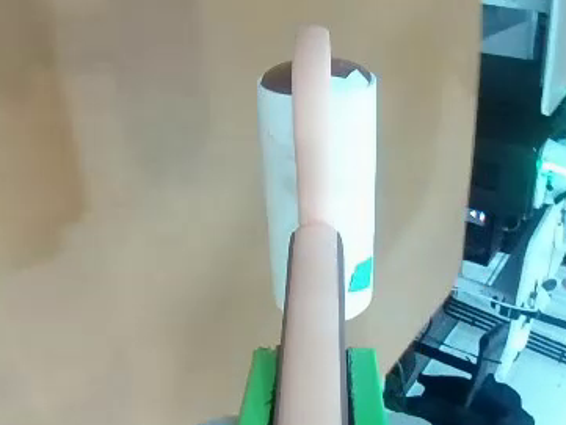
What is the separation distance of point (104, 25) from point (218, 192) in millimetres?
125

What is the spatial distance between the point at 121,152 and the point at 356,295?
0.132 m

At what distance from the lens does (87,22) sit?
0.229 metres

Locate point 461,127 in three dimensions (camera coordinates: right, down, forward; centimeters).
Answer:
(21.4, -10.3, 65.5)

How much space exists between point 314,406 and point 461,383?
269.9 cm

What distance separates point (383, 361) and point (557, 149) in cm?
125.4

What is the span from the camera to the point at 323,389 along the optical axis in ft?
0.392

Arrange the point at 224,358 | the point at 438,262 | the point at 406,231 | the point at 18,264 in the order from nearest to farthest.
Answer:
the point at 18,264 < the point at 224,358 < the point at 406,231 < the point at 438,262

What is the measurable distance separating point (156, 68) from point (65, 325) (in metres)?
0.133

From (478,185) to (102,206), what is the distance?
157.8 centimetres

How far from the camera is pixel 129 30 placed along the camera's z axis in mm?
249

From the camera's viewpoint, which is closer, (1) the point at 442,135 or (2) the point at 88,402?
(2) the point at 88,402

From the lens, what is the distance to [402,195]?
0.558 metres

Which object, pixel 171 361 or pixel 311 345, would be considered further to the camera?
pixel 171 361

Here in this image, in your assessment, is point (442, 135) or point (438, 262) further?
point (438, 262)

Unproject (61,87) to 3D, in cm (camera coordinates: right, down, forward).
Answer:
(-9.5, -5.4, 22.8)

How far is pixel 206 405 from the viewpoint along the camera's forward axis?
37.3cm

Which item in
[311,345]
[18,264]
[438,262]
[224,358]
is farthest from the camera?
[438,262]

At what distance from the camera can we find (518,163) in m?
1.553

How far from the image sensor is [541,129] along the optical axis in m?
1.536

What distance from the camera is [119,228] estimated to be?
277 millimetres

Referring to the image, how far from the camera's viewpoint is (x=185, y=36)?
0.914 feet

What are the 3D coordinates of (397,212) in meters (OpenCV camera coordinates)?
(0.114, 0.000, 0.558)
